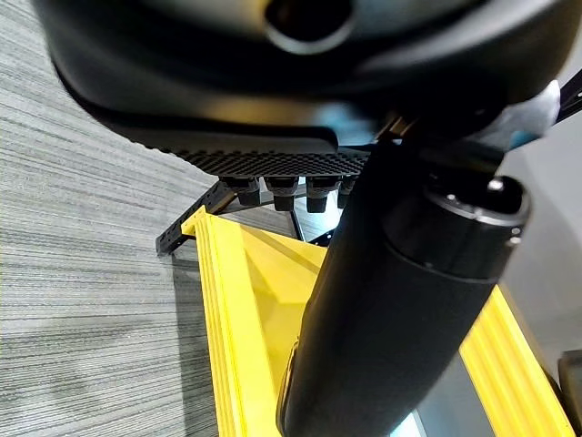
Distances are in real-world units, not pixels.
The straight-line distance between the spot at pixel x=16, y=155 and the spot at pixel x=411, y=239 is 77.0 cm.
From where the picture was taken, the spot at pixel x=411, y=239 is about 6.4 cm away.
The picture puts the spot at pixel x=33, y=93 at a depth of 61.7 cm.
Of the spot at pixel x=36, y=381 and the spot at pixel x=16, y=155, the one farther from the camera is the spot at pixel x=16, y=155.
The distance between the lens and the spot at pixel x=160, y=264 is 66.5 cm.
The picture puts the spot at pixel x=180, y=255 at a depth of 71.5 cm.
